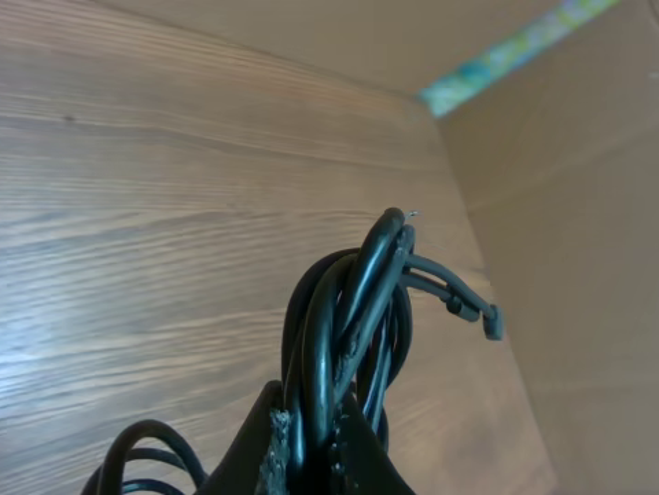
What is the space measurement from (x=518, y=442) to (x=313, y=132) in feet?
2.112

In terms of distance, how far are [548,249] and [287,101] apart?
1.798ft

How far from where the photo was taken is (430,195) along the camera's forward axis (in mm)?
866

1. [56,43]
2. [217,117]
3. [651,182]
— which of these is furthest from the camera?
[651,182]

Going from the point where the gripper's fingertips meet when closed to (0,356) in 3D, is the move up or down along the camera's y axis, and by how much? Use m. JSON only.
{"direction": "down", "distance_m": 0.052}

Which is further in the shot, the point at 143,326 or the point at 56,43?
the point at 56,43

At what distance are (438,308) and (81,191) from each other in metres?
0.570

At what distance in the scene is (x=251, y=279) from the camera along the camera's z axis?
0.523 metres

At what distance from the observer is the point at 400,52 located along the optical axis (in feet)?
2.575

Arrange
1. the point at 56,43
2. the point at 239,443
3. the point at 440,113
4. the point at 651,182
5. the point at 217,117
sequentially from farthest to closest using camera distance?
1. the point at 440,113
2. the point at 651,182
3. the point at 217,117
4. the point at 56,43
5. the point at 239,443

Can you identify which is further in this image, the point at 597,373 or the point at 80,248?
the point at 597,373

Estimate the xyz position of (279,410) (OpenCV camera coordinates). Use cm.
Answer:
(-0.9, 2.9, 8.0)

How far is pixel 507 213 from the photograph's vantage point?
89.3cm

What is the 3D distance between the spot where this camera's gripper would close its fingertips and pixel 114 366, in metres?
0.360

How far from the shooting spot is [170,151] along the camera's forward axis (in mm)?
503

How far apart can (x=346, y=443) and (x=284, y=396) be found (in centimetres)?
1.9

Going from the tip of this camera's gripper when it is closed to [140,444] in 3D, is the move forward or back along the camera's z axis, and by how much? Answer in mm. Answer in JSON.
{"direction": "forward", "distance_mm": 286}

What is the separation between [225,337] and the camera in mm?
477

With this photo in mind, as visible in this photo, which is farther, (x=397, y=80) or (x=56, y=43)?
(x=397, y=80)

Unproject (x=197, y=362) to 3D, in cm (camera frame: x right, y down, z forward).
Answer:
(-13.4, 11.6, 44.6)

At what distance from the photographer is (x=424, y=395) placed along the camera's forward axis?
669 mm

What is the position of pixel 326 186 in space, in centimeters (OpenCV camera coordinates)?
(-0.6, -9.1, 66.8)

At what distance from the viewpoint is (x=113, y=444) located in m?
0.357

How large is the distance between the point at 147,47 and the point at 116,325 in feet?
1.100

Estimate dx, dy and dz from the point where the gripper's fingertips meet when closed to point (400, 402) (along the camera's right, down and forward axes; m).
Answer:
(0.102, 0.182, 0.532)

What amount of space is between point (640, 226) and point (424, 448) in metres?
0.503

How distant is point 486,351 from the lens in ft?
2.710
